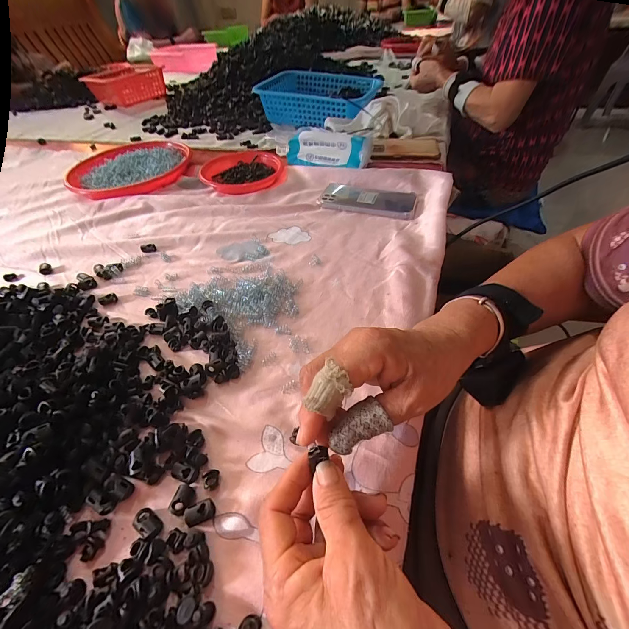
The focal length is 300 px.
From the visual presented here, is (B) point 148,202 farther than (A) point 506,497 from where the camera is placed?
Yes

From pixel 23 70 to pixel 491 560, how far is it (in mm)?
2442

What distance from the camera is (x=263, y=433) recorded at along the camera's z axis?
26.4cm

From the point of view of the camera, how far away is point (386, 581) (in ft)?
0.446

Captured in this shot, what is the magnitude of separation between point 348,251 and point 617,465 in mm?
342

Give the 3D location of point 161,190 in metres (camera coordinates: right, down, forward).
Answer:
(-0.302, -0.245, 0.603)

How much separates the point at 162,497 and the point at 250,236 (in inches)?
14.12

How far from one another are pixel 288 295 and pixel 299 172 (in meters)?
0.352

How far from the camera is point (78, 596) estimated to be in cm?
19.9

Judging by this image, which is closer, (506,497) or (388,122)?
(506,497)

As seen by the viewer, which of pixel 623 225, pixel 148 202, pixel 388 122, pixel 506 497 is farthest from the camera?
pixel 388 122

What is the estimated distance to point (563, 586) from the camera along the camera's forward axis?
0.172 m

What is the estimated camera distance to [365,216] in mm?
510

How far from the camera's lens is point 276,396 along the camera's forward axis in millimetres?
290

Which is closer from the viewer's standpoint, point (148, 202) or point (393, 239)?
point (393, 239)

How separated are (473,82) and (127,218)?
947 mm

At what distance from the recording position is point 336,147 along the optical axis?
0.616 metres

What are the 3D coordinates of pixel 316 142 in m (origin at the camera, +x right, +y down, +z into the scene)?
(0.005, -0.350, 0.620)

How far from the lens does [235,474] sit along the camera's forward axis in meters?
0.246

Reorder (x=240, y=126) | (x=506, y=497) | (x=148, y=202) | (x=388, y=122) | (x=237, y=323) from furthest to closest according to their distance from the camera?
(x=240, y=126) > (x=388, y=122) > (x=148, y=202) > (x=237, y=323) > (x=506, y=497)

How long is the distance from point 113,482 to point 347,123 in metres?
0.833

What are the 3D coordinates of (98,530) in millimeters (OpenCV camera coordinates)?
(-158, 158, 223)

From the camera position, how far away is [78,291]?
0.407 m
